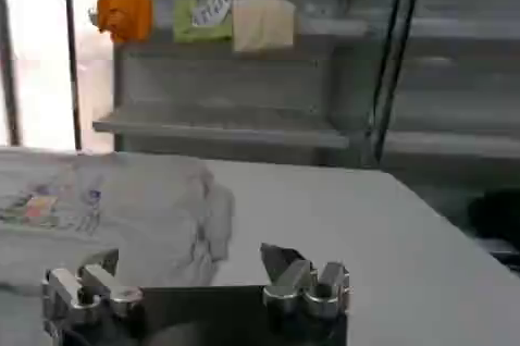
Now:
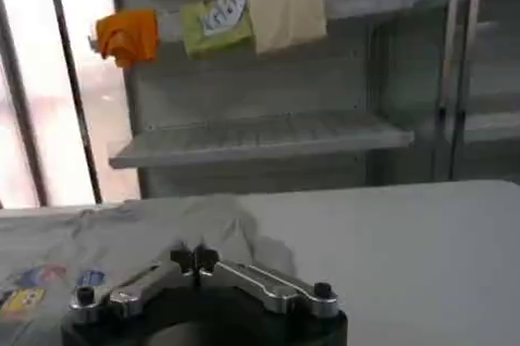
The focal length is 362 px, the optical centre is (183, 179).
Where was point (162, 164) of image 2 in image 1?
[138, 133]
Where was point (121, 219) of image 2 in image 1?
[112, 162]
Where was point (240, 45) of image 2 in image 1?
[222, 41]
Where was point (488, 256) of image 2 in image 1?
[354, 210]
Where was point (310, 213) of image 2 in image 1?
[252, 176]
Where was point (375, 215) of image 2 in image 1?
[295, 182]
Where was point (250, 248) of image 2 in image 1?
[205, 190]
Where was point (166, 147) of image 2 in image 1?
[145, 120]
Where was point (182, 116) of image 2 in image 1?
[161, 95]
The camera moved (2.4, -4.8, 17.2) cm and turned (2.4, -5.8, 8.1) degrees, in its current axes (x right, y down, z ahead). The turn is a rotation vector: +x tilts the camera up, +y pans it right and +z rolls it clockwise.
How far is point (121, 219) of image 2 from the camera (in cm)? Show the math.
Match in image 1: (112, 162)
Lens distortion: small
Without the rotation = (112, 162) rotated by (-2.4, 5.8, -8.1) degrees = (149, 185)
Parallax in y = 185 − 219 = -34 px
Pixels from centre = 185 − 179 = 6 px
Depth = (focal length × move down − pixels from centre × move ahead) / parallax = (362 × (-4.8) − 6 × 17.2) / (-34) = (-1737.6 − 103.2) / (-34) = -1840.8 / (-34) = 54.1 cm
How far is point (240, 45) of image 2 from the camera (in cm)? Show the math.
Match in image 1: (222, 41)
Lens distortion: small
Without the rotation = (222, 41) rotated by (-2.4, 5.8, -8.1) degrees = (240, 50)
Parallax in y = 50 − 45 = 5 px, too small to triangulate
Estimated depth ≈ 98.3 cm
